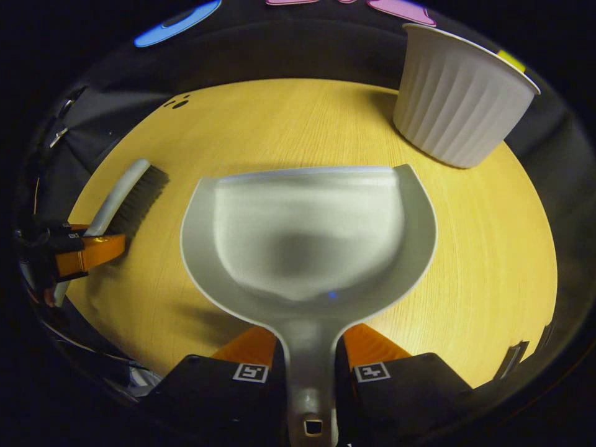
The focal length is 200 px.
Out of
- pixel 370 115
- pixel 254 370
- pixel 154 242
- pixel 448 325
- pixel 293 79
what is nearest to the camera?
pixel 254 370

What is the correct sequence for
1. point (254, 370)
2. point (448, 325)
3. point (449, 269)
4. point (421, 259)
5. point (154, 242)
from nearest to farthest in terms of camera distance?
point (254, 370) < point (421, 259) < point (448, 325) < point (449, 269) < point (154, 242)

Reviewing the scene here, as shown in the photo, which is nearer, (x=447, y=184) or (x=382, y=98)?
(x=447, y=184)

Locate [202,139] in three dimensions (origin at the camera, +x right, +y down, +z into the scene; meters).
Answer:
(-0.169, -0.167, 0.290)

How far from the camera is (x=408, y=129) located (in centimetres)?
23.2

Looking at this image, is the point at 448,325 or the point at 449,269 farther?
the point at 449,269

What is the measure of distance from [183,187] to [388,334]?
31.2 centimetres

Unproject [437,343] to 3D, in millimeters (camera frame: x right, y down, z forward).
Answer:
(139, 137, 127)

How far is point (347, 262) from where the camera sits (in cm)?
14.7

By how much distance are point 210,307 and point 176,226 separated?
0.385 feet

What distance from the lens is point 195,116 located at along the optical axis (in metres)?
0.35

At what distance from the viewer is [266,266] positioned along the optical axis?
15.5 centimetres

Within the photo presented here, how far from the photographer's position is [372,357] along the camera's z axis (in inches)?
2.85

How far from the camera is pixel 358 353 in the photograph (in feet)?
0.26

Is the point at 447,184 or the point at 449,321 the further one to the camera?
the point at 447,184

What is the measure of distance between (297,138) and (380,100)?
0.839 ft

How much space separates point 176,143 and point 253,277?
0.33 metres

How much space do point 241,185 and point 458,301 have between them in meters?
0.27

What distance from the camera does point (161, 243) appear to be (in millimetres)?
202

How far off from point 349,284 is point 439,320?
0.12m

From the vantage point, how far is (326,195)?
0.17 metres

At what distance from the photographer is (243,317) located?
4.15 inches

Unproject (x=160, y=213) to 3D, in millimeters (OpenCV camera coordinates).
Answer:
(-187, -16, 223)
